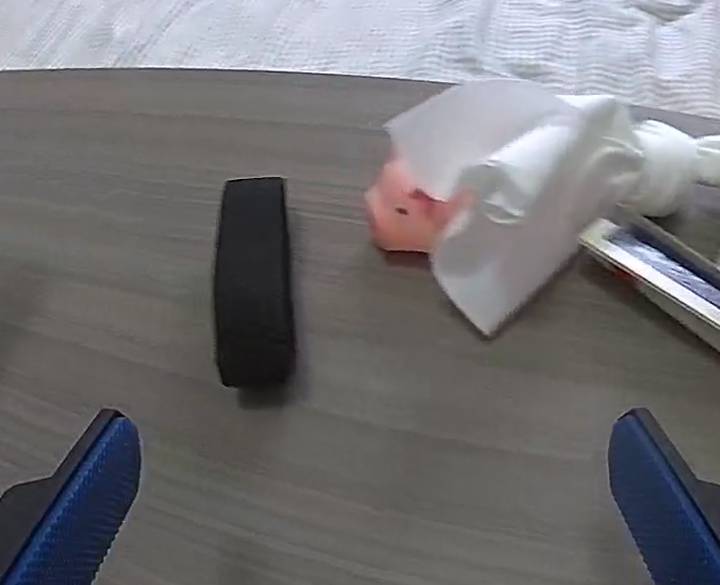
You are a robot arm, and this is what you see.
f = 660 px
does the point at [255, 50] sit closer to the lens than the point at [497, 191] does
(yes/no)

No

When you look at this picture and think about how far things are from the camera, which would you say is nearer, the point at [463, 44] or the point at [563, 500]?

the point at [563, 500]

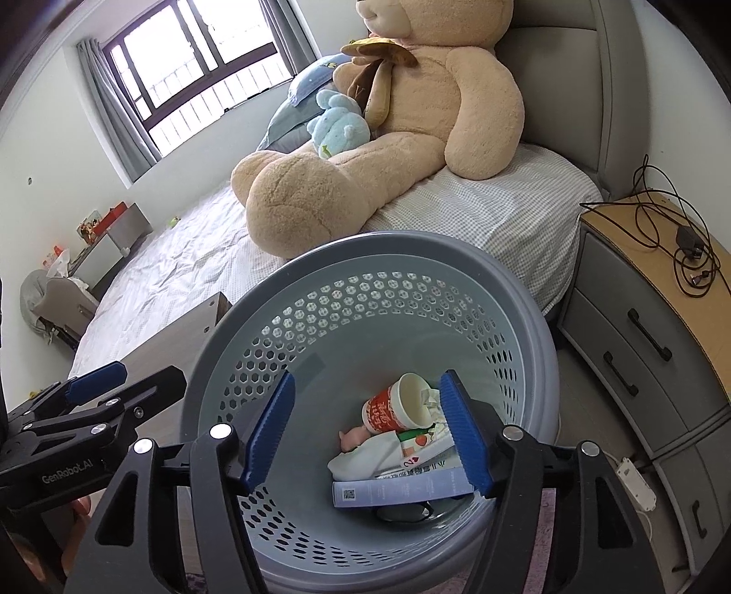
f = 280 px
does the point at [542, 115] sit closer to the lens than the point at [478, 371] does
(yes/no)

No

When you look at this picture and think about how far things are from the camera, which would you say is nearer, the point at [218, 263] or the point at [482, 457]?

the point at [482, 457]

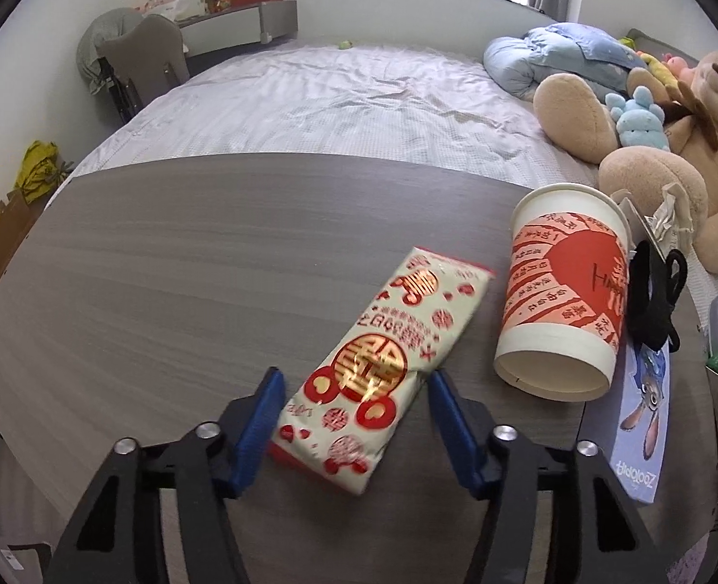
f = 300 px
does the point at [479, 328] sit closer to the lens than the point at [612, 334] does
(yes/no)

No

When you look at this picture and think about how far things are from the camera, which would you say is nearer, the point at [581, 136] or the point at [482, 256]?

the point at [482, 256]

